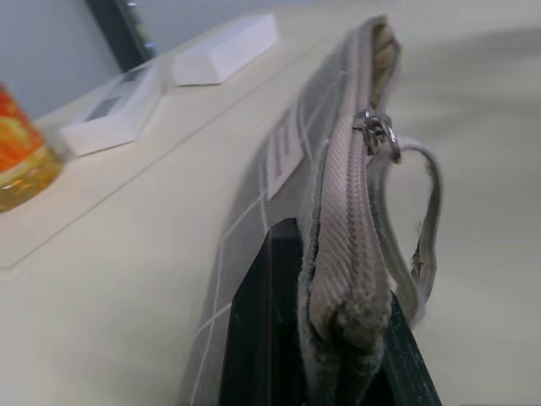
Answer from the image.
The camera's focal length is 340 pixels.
Question: How far into the scene is pixel 331,186, counting from the camera? Roughly is fine.
Answer: 7 cm.

Question: Estimate how far pixel 331,186 lies from pixel 135,116 in the physical scene. Roughly is fine.
Answer: 34 cm.

Question: How far does pixel 95,124 lie from the point of view of this shot? Roughly is fine.
Answer: 34 cm.

Question: camera to pixel 135,116 distance pls
Roughly is fine.
Answer: 36 cm.

